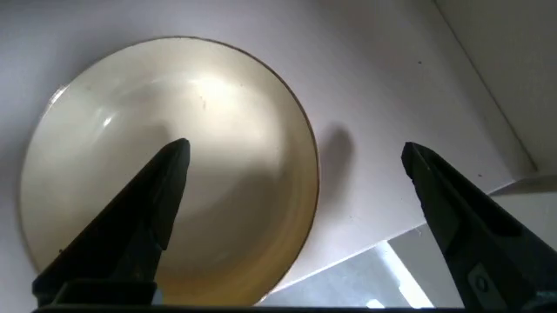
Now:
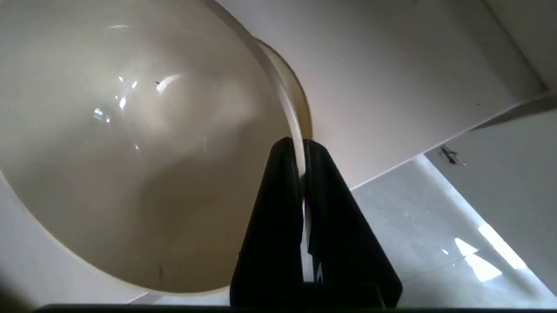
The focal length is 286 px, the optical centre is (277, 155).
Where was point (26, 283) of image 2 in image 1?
out of view
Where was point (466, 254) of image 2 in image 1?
out of view
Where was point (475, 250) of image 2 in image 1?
out of view
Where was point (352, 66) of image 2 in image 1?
[356, 111]
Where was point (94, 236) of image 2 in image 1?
out of view
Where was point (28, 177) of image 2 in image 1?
out of view
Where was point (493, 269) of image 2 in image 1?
out of view
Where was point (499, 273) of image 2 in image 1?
out of view
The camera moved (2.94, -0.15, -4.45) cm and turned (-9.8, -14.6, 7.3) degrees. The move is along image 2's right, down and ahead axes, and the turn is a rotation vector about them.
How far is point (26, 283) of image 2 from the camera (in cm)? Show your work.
Match in image 1: out of view, so can't triangulate
Estimated depth ≈ 25.4 cm
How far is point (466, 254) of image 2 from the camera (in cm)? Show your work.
Match in image 1: out of view, so can't triangulate
Estimated depth ≈ 50.8 cm
